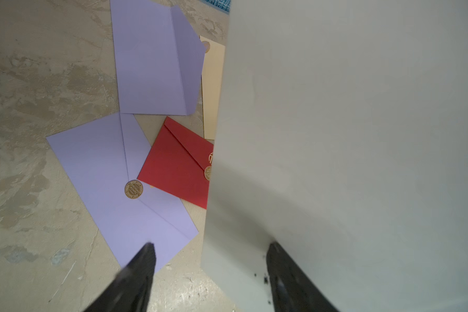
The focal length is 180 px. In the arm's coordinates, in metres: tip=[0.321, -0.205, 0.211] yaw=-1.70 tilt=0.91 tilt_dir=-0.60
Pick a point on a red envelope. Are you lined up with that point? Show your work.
Red envelope: pixel (177, 164)
Going straight down, the gripper lands at: (147, 226)
Gap right in the image ~ 0.037 m
Gap up in the image ~ 0.089 m
Image right, in the arm's axes = (cos(yaw), sin(yaw)) = (cos(-1.70), sin(-1.70)) = (-0.129, -0.992)
Image up, in the arm's axes = (-sin(yaw), cos(yaw)) = (0.992, -0.129)
Move = gap right * image right + gap up * image up = 0.037 * (-0.129, -0.992) + 0.089 * (0.992, -0.129) = (0.084, -0.048) m
Goal = tip + move = (0.321, -0.205) + (0.084, -0.048) = (0.405, -0.253) m
Length of the move = sqrt(0.084**2 + (-0.048)**2) = 0.097 m
Lined up (within 0.02 m)? 0.097 >= 0.02, so no
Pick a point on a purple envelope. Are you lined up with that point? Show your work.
Purple envelope: pixel (158, 46)
Going straight down, the gripper lands at: (147, 226)
Gap right in the image ~ -0.016 m, after correcting for the viewing angle (in raw pixels, the point is right of the landing spot)
Gap up in the image ~ 0.290 m
Image right, in the arm's axes = (cos(yaw), sin(yaw)) = (cos(-1.70), sin(-1.70)) = (-0.129, -0.992)
Image up, in the arm's axes = (-sin(yaw), cos(yaw)) = (0.992, -0.129)
Move = gap right * image right + gap up * image up = -0.016 * (-0.129, -0.992) + 0.290 * (0.992, -0.129) = (0.290, -0.022) m
Goal = tip + move = (0.321, -0.205) + (0.290, -0.022) = (0.611, -0.227) m
Length of the move = sqrt(0.290**2 + (-0.022)**2) = 0.291 m
Lined up (within 0.02 m)? 0.291 >= 0.02, so no
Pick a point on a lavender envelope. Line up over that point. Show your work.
Lavender envelope: pixel (101, 151)
Going straight down, the gripper lands at: (147, 226)
Gap right in the image ~ -0.073 m
Gap up in the image ~ 0.093 m
Image right, in the arm's axes = (cos(yaw), sin(yaw)) = (cos(-1.70), sin(-1.70)) = (-0.129, -0.992)
Image up, in the arm's axes = (-sin(yaw), cos(yaw)) = (0.992, -0.129)
Move = gap right * image right + gap up * image up = -0.073 * (-0.129, -0.992) + 0.093 * (0.992, -0.129) = (0.102, 0.060) m
Goal = tip + move = (0.321, -0.205) + (0.102, 0.060) = (0.423, -0.145) m
Length of the move = sqrt(0.102**2 + 0.060**2) = 0.118 m
Lined up already (within 0.02 m)? 0.118 >= 0.02, so no
